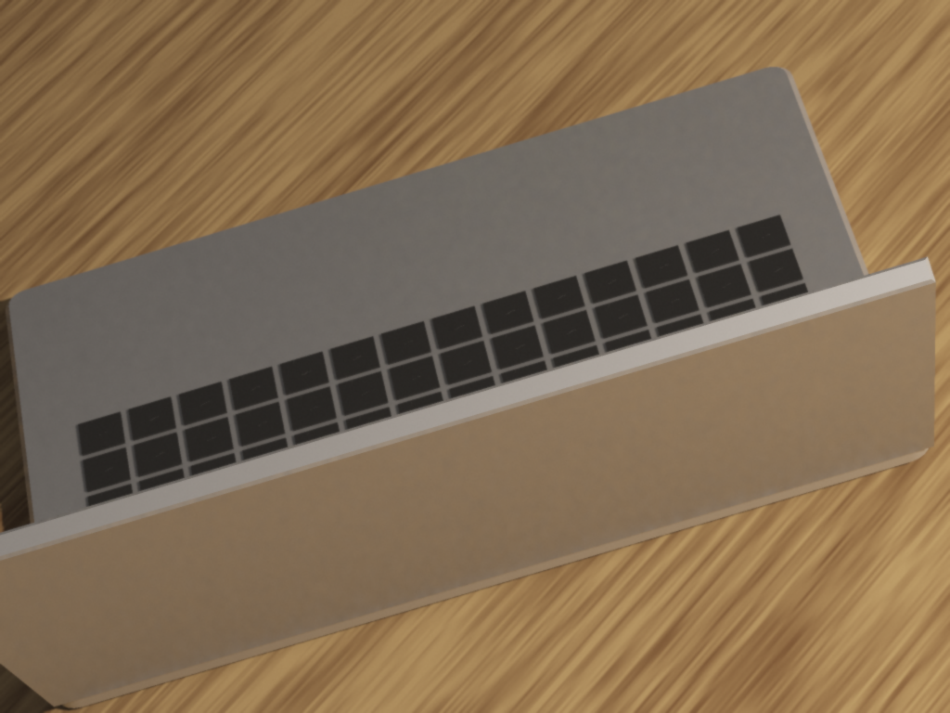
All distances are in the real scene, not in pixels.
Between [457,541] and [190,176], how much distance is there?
0.304 meters

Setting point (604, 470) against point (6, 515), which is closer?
point (604, 470)

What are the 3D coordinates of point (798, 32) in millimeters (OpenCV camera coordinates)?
(123, -124, 1418)

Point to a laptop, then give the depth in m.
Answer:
[432,331], 1.329 m

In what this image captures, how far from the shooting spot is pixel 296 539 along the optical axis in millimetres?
1134

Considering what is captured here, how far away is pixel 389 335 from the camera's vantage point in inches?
52.43

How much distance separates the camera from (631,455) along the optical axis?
3.761ft

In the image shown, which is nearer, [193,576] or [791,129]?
[193,576]

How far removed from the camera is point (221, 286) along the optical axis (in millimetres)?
1374

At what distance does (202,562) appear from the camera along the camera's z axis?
1.129 meters

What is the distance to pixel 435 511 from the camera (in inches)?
45.11

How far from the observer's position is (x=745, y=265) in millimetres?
1315

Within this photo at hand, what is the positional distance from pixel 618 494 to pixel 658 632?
0.191ft

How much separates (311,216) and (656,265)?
14.3 centimetres

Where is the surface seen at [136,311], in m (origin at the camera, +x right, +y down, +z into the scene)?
(-0.125, -0.017, 1.375)

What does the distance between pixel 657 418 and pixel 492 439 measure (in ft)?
0.185

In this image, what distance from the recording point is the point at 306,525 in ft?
3.678

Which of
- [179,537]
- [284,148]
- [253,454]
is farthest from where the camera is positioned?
[284,148]
